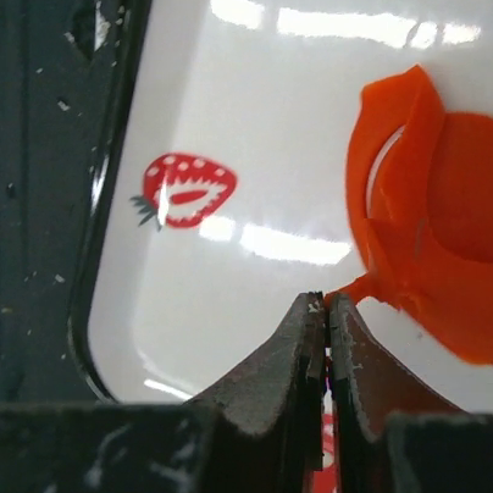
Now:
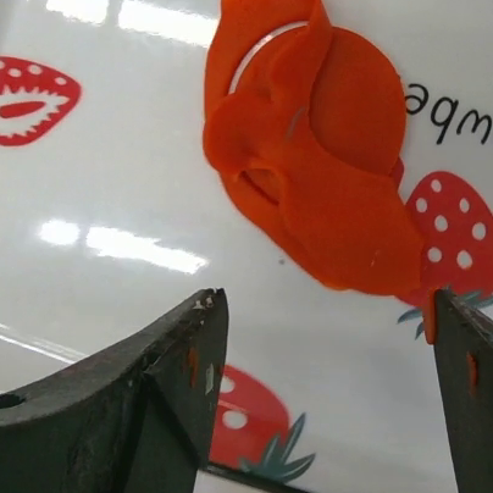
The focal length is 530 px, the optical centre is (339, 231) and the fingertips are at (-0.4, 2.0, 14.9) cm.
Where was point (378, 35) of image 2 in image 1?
out of view
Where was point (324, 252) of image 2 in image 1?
[459, 336]
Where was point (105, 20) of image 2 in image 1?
[257, 113]
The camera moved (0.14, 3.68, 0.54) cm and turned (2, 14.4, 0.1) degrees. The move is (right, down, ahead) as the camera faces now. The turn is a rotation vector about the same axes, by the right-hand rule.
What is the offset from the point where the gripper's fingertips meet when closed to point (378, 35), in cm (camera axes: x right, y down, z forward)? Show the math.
In image 1: out of view, so can't triangulate
Estimated depth: about 18.6 cm
Right of the camera = (x - centre x) * depth / focal length = (378 - 339) * 18.6 / 530 = 1.4 cm
Down from the camera = (y - centre y) * depth / focal length = (35 - 231) * 18.6 / 530 = -6.9 cm
Offset = (right, down, depth) - fingertips = (1.4, -6.9, 18.6) - (-0.4, 2.0, 14.9) = (1.8, -8.9, 3.7) cm
Between the fingers? no
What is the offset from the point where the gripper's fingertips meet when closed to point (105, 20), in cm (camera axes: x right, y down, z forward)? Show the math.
In image 1: (257, 113)
Lens distortion: small
With the camera's turn undone = (257, 113) rotated by (-2, -14.4, -0.1) degrees = (113, 125)
Shift in y = 125 - 20 = 105 px
Pixels from centre = 125 - 231 = -106 px
Depth = (focal length * move down - pixels from centre * move ahead) / shift = (530 * 3.68 - (-106) * 0.54) / 105 = (1950.4 - (-57.24)) / 105 = 2007.64 / 105 = 19.1 cm
Right of the camera = (x - centre x) * depth / focal length = (105 - 339) * 19.1 / 530 = -8.4 cm
Down from the camera = (y - centre y) * depth / focal length = (20 - 231) * 19.1 / 530 = -7.6 cm
Offset = (right, down, depth) - fingertips = (-8.4, -7.6, 19.1) - (-0.4, 2.0, 14.9) = (-8.0, -9.6, 4.2) cm
Between the fingers? no
